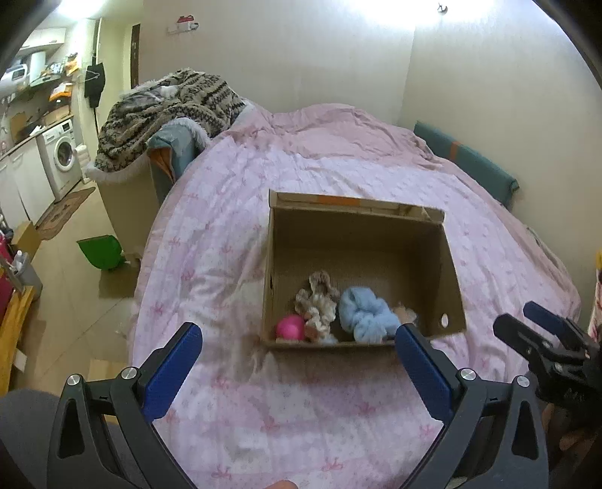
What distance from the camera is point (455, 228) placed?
615 mm

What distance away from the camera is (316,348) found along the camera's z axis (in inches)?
11.92

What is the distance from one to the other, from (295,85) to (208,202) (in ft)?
4.576

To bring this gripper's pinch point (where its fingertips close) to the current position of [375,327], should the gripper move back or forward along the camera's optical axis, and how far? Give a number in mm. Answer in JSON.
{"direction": "forward", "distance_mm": 157}

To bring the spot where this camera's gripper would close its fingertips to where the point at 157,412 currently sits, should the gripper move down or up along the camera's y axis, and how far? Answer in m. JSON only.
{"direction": "down", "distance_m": 0.022}

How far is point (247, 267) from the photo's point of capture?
0.417 metres

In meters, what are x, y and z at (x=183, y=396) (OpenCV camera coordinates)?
(-0.146, 0.179, 0.229)

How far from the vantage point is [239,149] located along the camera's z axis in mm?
806

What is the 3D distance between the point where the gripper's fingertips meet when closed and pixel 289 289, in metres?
0.244

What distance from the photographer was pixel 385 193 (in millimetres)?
718

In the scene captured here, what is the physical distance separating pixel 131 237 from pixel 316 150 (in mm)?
938

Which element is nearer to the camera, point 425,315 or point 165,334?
point 165,334

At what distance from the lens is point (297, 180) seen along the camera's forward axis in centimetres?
71.6

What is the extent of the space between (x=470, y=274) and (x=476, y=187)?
0.686 metres

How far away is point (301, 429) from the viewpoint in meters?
0.230

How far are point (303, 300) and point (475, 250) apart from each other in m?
0.545

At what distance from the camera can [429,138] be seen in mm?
1265

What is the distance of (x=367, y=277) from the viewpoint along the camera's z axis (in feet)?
1.283

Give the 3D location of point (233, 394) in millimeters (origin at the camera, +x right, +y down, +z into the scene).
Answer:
(-85, 182, 257)

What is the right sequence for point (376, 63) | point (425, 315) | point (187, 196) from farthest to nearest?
point (376, 63), point (187, 196), point (425, 315)

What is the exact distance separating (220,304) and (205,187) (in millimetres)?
304

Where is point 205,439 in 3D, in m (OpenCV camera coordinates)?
(-0.112, 0.221, 0.197)

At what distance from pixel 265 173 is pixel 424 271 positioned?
1.807ft

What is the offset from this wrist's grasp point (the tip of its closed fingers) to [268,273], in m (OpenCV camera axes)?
(-0.037, -0.013, 0.151)

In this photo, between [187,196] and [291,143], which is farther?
[291,143]

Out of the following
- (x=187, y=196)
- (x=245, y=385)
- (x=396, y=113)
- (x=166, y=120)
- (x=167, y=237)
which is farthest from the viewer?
(x=396, y=113)

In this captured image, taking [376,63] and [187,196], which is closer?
[187,196]
